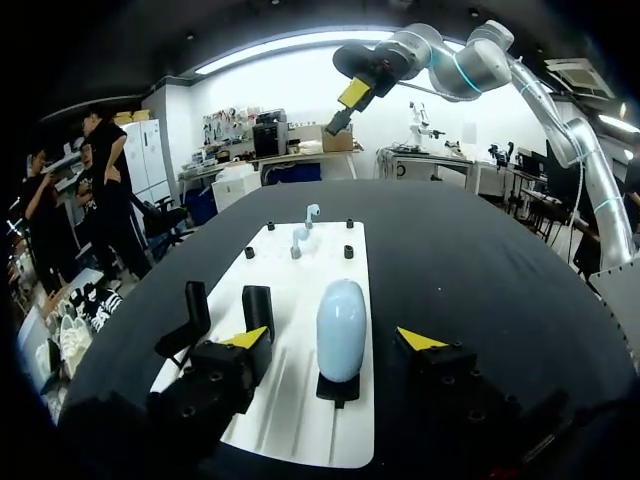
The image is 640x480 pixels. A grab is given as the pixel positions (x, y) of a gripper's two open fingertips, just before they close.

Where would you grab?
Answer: [[299, 346], [385, 350]]

